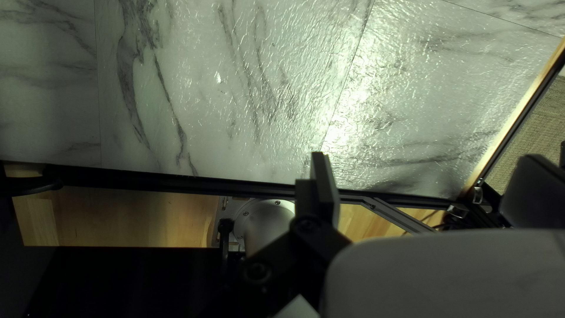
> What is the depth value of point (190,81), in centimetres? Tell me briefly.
Measured from the camera, point (190,81) is 40.1cm away.
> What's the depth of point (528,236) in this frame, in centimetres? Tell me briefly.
The estimated depth of point (528,236) from the camera is 8.1cm.
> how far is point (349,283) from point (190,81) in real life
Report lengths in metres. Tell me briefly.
The estimated distance from point (349,283) to point (190,81) is 0.379m.
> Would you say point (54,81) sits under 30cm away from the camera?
no
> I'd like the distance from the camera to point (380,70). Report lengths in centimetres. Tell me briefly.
Relative to the camera, point (380,70) sits at a depth of 44.6cm.
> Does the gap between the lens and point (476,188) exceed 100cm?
no
